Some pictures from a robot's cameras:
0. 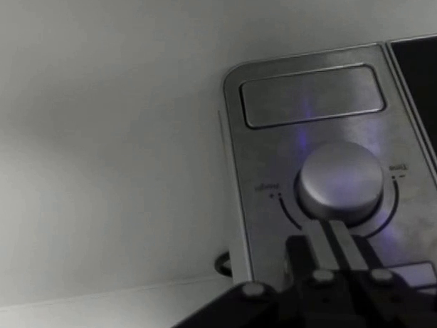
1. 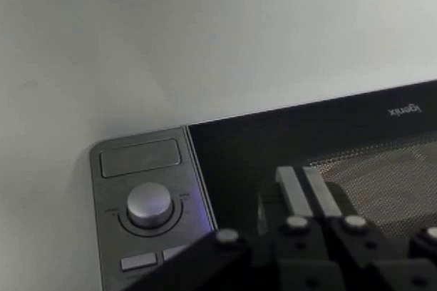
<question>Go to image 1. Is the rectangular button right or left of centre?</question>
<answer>Left</answer>
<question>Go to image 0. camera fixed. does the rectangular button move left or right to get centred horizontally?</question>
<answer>Left</answer>
